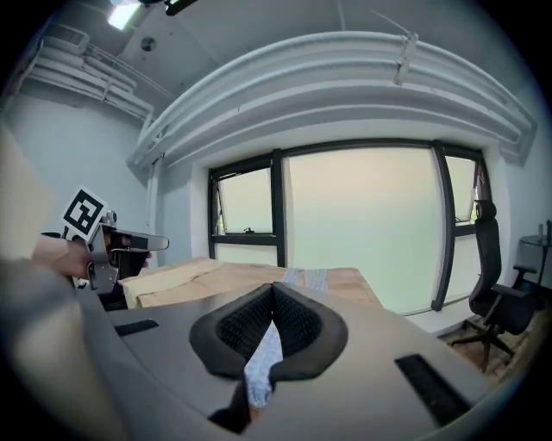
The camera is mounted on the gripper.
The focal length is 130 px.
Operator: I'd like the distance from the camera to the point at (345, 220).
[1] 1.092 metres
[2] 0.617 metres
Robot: [1] 1.092 metres
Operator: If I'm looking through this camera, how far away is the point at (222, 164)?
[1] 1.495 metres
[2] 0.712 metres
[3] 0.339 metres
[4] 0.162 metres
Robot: [1] 1.495 metres
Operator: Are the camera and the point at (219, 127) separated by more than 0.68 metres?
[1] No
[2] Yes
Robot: [2] Yes
